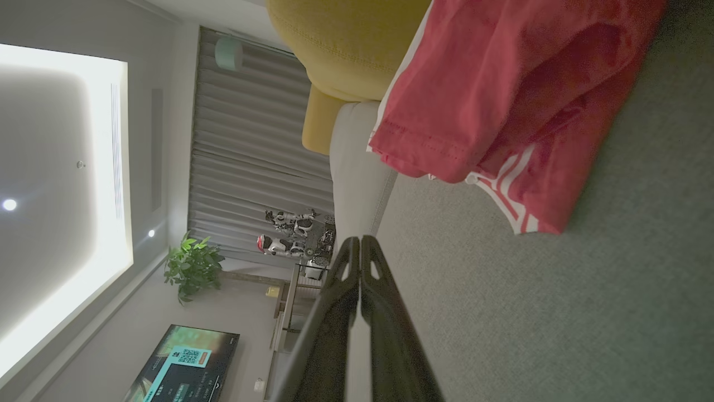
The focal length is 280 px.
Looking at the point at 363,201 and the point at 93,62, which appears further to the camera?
the point at 93,62

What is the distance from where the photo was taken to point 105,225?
288.1 centimetres

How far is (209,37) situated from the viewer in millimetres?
3176

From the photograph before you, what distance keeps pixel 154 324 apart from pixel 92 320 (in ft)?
1.879

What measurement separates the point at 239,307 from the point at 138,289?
1.220 m

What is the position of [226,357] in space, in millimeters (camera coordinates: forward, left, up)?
(2710, 1306, -1330)

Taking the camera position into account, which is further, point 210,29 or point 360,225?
point 210,29

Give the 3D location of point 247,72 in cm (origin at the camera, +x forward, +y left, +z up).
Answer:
(335.4, 134.8, 186.4)

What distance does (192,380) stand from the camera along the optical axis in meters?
2.424

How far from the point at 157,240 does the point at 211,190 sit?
105.8 cm

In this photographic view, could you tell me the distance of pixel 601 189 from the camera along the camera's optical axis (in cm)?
13.1

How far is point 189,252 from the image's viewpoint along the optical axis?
341.9 cm

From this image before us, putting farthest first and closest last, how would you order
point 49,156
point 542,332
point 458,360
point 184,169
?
point 184,169
point 49,156
point 458,360
point 542,332

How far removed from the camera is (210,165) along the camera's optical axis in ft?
12.251

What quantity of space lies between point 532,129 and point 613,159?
0.039 m

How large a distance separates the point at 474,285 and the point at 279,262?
4.416m

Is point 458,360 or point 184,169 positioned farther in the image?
point 184,169

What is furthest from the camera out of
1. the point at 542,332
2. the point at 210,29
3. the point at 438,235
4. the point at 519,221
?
the point at 210,29

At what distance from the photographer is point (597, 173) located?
0.438 ft

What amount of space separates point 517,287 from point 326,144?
295.5 centimetres

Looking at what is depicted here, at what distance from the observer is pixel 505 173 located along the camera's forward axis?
175mm

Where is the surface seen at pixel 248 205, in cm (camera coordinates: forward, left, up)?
(399.5, 158.3, 26.6)

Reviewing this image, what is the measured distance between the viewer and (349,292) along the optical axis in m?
0.076
